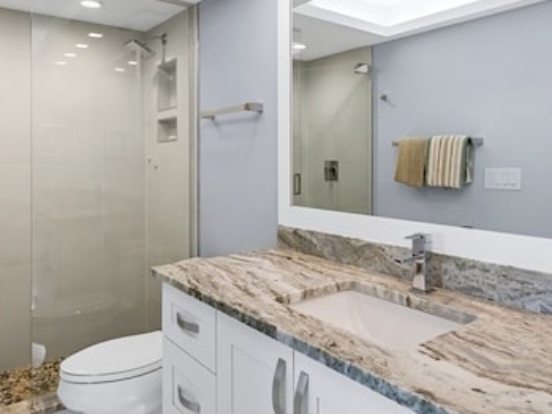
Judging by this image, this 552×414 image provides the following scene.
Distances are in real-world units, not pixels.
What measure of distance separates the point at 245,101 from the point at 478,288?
1.44 m

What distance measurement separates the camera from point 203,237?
2654 mm

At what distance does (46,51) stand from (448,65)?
208cm

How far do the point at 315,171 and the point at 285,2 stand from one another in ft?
2.52

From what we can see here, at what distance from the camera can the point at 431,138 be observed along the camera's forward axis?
1.49 m

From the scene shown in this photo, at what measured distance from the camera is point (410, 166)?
5.10ft

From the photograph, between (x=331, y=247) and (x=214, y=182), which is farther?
(x=214, y=182)

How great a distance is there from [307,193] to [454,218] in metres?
0.72

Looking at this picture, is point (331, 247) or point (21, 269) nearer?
point (331, 247)

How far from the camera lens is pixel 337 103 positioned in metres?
1.83

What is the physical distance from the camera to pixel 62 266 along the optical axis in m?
2.62

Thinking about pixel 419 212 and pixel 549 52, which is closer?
pixel 549 52

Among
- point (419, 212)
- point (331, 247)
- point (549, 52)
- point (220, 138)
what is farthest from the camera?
point (220, 138)

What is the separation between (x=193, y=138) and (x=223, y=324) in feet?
5.00

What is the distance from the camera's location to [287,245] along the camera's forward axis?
208cm

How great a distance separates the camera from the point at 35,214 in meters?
2.49

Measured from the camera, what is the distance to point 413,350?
101cm

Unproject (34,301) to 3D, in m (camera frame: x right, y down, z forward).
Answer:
(-1.32, 0.51, 2.59)

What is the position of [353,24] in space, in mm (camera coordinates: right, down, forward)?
(303, -712, 1708)

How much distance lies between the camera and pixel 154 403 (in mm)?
2080

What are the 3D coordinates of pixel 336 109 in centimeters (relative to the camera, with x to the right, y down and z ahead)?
(25, -40, 184)

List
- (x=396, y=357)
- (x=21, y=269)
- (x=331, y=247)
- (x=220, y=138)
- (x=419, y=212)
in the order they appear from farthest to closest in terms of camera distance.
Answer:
(x=21, y=269) > (x=220, y=138) > (x=331, y=247) > (x=419, y=212) > (x=396, y=357)

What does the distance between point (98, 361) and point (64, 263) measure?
2.41 ft
